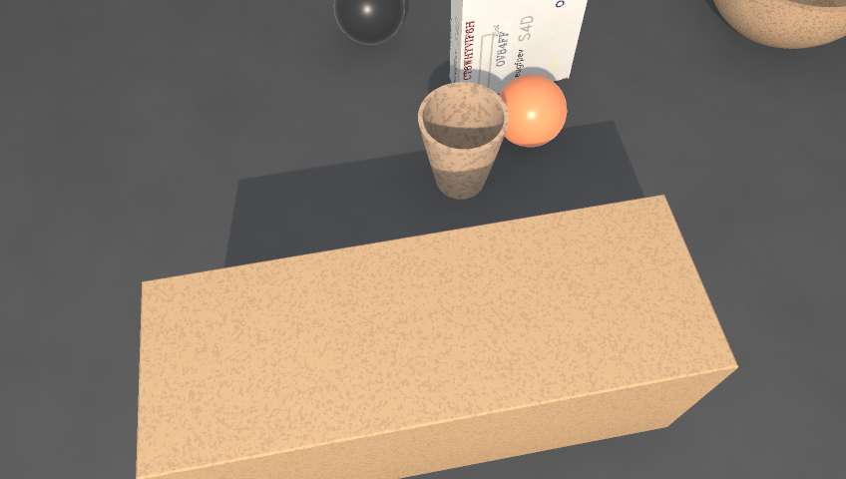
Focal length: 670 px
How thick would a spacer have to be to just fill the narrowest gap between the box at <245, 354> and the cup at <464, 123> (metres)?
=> 0.062
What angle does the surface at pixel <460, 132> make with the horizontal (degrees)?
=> 80
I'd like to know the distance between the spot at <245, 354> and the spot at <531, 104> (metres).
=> 0.217
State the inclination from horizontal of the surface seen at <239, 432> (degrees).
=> 0
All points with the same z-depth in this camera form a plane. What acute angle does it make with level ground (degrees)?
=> 29
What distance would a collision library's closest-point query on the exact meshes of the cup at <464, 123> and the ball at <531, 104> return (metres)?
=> 0.014
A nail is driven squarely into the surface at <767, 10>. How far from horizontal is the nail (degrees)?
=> 3
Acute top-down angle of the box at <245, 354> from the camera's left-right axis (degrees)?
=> 10
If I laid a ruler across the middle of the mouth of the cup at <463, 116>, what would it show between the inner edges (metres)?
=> 0.043
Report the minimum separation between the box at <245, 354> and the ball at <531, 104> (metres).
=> 0.090
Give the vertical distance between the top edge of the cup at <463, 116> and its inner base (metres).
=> 0.053
